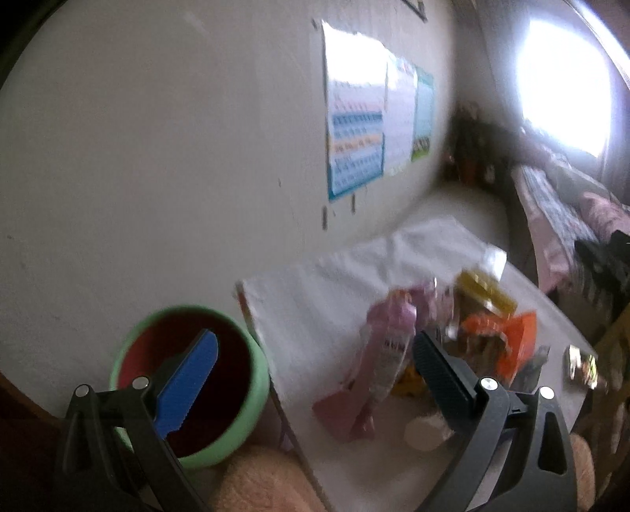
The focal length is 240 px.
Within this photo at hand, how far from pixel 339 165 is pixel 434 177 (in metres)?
1.432

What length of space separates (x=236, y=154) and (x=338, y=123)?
14.19 inches

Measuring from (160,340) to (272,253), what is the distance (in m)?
0.394

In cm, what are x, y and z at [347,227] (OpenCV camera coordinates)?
(12.4, -14.8, 92.4)

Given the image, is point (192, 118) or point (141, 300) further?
point (141, 300)

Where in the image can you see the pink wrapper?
(388,357)

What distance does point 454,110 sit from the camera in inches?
68.14

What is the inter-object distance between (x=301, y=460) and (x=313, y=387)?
0.093m

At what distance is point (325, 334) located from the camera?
12.82 inches

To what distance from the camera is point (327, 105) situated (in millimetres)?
569

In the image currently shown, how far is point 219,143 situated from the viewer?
0.403 m

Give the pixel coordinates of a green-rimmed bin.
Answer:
[231,387]

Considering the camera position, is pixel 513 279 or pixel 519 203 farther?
pixel 519 203

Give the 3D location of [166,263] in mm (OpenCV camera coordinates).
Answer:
(-295, -4, 417)

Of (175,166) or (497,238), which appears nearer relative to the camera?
(175,166)

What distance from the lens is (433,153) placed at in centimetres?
151.8

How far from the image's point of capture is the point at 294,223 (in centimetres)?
67.9

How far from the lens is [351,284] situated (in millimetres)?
400

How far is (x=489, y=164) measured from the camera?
180.6cm
